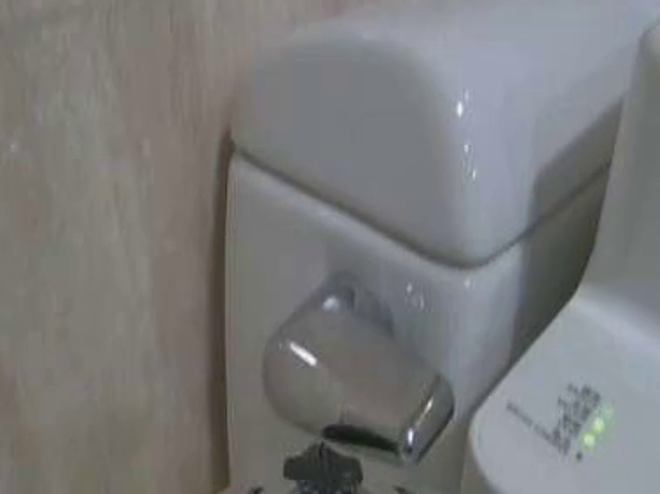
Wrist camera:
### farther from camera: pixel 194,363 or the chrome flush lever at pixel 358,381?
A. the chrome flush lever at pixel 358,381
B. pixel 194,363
B.

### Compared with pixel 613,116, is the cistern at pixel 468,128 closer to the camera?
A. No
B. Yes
B.

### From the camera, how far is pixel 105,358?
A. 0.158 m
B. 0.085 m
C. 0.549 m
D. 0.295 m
D.

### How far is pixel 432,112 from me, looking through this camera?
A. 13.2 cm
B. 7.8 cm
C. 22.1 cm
C.

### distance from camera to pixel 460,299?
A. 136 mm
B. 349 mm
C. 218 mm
C.

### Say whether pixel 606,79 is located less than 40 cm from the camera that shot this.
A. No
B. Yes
B.

